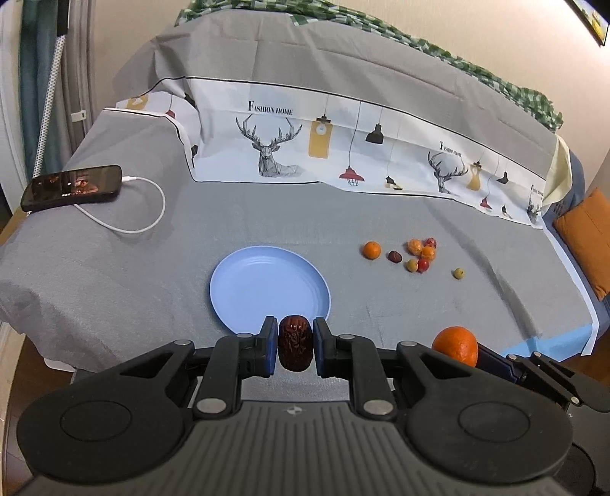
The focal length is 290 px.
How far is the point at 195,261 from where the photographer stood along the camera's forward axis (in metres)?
0.46

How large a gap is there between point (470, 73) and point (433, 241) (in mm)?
667

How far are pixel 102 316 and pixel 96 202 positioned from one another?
0.16 meters

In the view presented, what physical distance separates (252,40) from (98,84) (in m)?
0.62

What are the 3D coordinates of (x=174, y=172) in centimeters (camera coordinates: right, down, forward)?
(-24.1, -16.0, 50.3)

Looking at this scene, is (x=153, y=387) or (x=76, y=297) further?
(x=76, y=297)

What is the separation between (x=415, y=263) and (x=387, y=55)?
0.59 metres

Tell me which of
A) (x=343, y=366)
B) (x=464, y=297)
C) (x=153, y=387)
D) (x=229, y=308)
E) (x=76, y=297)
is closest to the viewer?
(x=153, y=387)

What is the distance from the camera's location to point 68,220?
0.891ft

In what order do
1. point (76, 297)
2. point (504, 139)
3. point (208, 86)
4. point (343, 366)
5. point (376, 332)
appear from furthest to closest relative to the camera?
1. point (504, 139)
2. point (208, 86)
3. point (376, 332)
4. point (76, 297)
5. point (343, 366)

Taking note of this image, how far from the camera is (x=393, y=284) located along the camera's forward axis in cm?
54.9

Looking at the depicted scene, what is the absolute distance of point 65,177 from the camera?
0.976ft

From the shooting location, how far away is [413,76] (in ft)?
2.20

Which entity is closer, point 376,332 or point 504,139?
point 376,332

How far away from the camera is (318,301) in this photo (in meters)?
0.47

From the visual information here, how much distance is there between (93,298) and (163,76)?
25.32 inches

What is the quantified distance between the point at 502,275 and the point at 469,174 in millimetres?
433

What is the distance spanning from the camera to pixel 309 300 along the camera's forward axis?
0.47m

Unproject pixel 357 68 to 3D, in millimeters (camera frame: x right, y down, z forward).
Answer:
(166, -512, 650)

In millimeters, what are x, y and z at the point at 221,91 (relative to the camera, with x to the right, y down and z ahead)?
(-195, -421, 628)

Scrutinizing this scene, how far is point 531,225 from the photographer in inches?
37.02

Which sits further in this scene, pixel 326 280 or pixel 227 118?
pixel 227 118

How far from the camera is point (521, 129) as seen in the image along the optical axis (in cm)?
77.0
